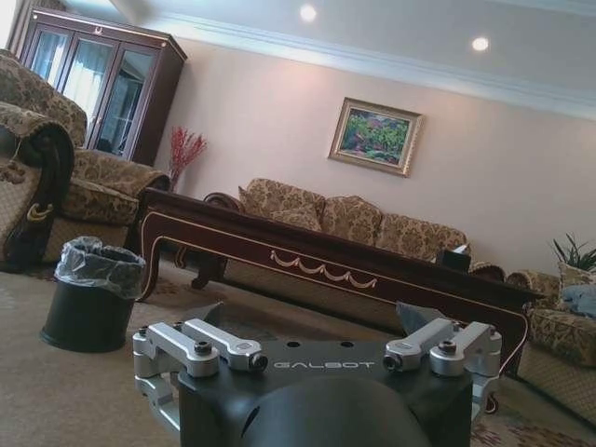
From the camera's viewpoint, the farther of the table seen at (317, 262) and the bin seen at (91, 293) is the table.
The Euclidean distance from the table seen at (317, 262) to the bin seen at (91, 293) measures 839mm.
